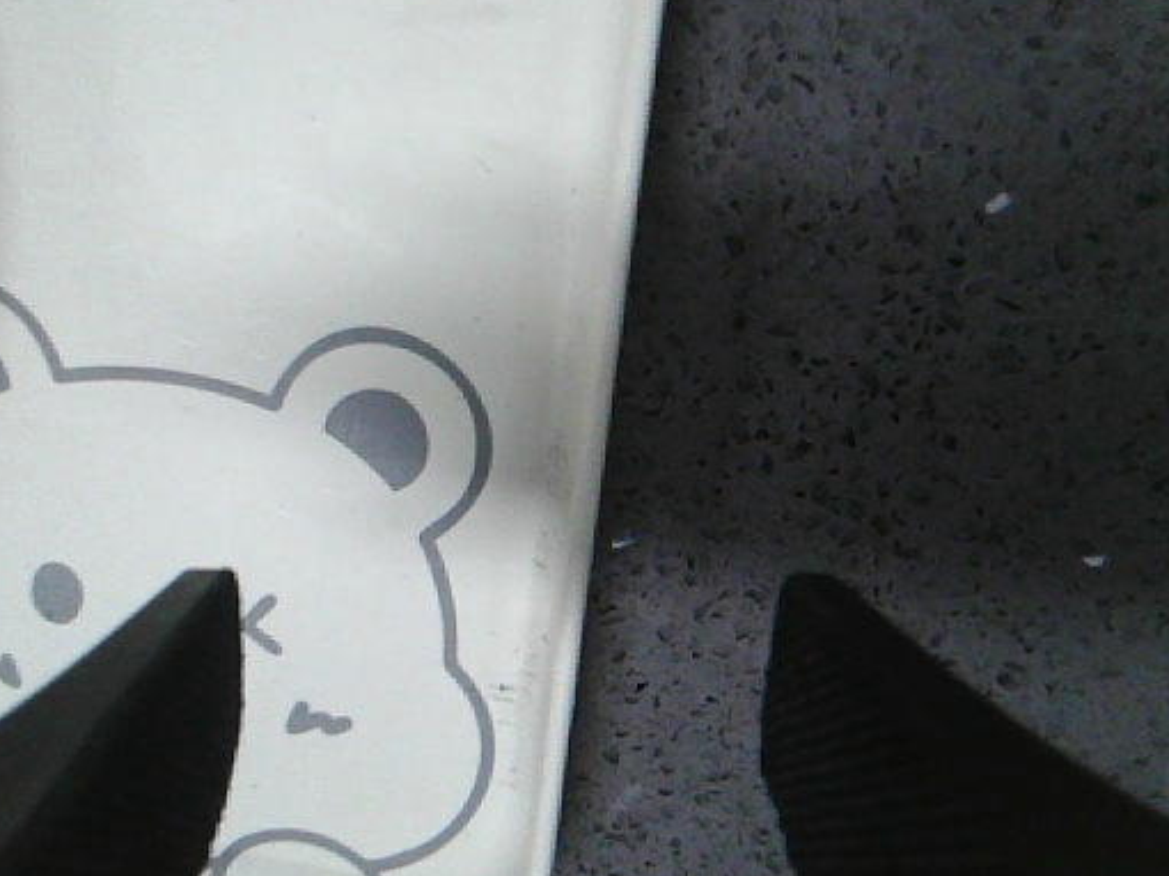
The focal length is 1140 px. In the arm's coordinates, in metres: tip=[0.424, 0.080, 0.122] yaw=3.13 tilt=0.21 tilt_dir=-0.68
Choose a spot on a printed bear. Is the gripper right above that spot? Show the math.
Printed bear: pixel (58, 489)
Going straight down, the gripper lands at: (561, 491)
Error right in the picture ≈ -0.082 m
Error up in the picture ≈ -0.007 m
Picture right, in the arm's axes = (cos(yaw), sin(yaw)) = (cos(3.13), sin(3.13)) = (-1.000, 0.012)
Picture up, in the arm's axes = (-sin(yaw), cos(yaw)) = (-0.012, -1.000)
Move = error right × picture right + error up × picture up = -0.082 × (-1.000, 0.012) + (-0.007) × (-0.012, -1.000) = (0.082, 0.006) m
Goal = tip + move = (0.424, 0.080) + (0.082, 0.006) = (0.506, 0.086) m
Distance to move = √(0.082² + 0.006²) = 0.082 m
Lined up (within 0.02 m)? 0.082 ≥ 0.02, so no
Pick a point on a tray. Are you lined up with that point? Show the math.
Tray: pixel (234, 161)
Going straight down, the gripper lands at: (561, 491)
Error right in the picture ≈ -0.051 m
Error up in the picture ≈ 0.046 m
Picture right, in the arm's axes = (cos(yaw), sin(yaw)) = (cos(3.13), sin(3.13)) = (-1.000, 0.012)
Picture up, in the arm's axes = (-sin(yaw), cos(yaw)) = (-0.012, -1.000)
Move = error right × picture right + error up × picture up = -0.051 × (-1.000, 0.012) + 0.046 × (-0.012, -1.000) = (0.050, -0.047) m
Goal = tip + move = (0.424, 0.080) + (0.050, -0.047) = (0.474, 0.033) m
Distance to move = √(0.050² + (-0.047)²) = 0.069 m
Lined up (within 0.02 m)? 0.069 ≥ 0.02, so no
